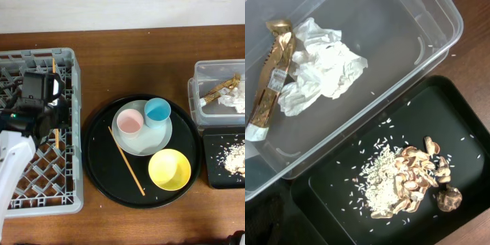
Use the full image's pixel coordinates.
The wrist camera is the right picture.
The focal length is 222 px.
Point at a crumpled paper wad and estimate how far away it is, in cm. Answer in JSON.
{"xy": [324, 71], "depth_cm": 27.6}
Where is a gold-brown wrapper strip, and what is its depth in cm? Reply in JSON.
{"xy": [273, 76], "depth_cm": 30.0}
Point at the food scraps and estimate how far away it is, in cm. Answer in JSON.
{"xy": [406, 180], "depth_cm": 32.7}
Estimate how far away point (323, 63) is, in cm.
27.0
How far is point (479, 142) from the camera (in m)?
0.32
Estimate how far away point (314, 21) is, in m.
0.32
